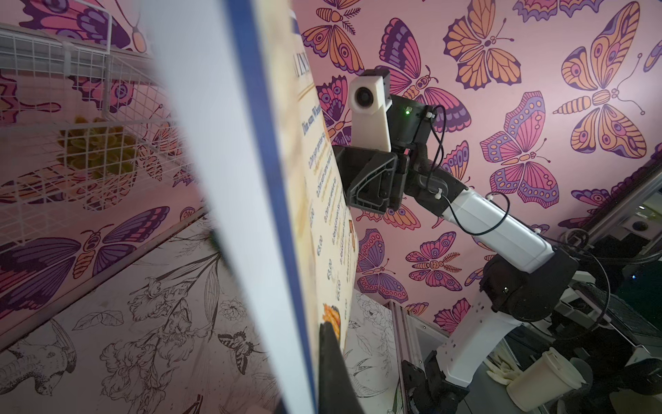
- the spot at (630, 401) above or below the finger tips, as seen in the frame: Below
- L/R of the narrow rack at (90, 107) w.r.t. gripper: Left
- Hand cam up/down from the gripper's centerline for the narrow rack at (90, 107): Up
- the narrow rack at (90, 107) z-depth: 13.2 inches
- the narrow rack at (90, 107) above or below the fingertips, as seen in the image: Above
